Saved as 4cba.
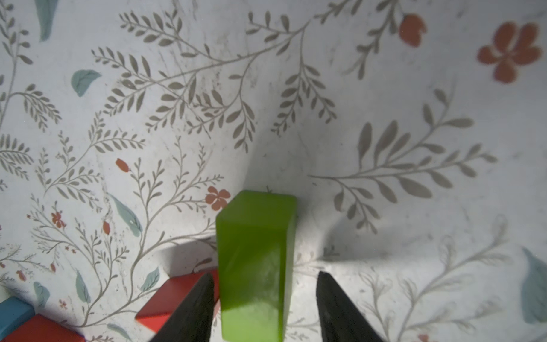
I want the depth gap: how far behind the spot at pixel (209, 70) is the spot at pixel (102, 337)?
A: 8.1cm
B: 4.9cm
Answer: A: 8.1cm
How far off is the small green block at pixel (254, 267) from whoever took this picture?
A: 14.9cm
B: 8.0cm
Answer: B: 8.0cm
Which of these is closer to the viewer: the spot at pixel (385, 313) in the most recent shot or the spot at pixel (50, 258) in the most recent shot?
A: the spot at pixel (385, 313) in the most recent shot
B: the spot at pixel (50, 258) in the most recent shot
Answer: A: the spot at pixel (385, 313) in the most recent shot
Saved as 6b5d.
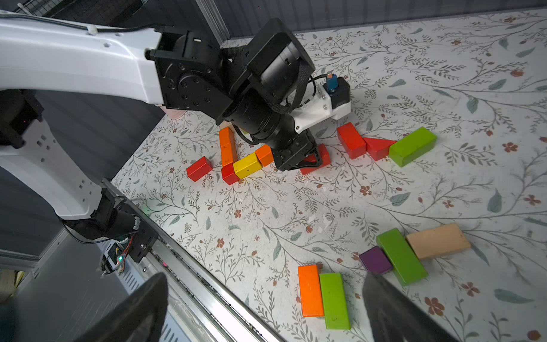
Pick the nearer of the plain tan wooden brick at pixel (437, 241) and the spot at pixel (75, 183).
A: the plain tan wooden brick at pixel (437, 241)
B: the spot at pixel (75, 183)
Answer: A: the plain tan wooden brick at pixel (437, 241)
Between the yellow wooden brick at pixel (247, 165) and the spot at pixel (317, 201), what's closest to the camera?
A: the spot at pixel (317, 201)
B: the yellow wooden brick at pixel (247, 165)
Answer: A: the spot at pixel (317, 201)
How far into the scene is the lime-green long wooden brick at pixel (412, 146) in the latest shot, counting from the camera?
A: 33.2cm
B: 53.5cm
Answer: A: 33.2cm
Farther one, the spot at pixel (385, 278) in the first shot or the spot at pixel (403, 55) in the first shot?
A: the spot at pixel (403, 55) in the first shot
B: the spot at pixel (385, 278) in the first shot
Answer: B: the spot at pixel (385, 278) in the first shot
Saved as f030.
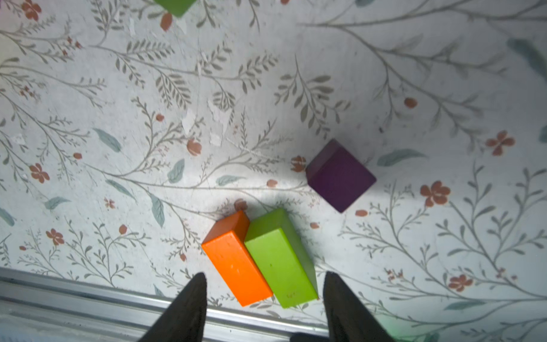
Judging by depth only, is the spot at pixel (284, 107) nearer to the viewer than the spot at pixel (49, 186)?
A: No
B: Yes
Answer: B: Yes
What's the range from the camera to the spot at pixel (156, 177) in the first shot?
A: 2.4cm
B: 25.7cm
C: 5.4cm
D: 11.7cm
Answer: D: 11.7cm
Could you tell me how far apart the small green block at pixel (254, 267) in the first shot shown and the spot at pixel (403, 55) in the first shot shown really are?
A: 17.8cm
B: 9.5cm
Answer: B: 9.5cm
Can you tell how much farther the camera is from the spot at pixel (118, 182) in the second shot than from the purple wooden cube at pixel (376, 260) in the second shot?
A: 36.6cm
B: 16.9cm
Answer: A: 36.6cm
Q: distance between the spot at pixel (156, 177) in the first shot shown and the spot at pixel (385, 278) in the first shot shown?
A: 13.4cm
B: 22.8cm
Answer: A: 13.4cm
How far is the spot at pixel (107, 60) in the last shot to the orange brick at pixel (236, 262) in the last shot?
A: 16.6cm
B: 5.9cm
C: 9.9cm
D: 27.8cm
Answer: A: 16.6cm
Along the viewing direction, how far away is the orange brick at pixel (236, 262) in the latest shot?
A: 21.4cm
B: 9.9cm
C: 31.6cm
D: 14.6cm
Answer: D: 14.6cm
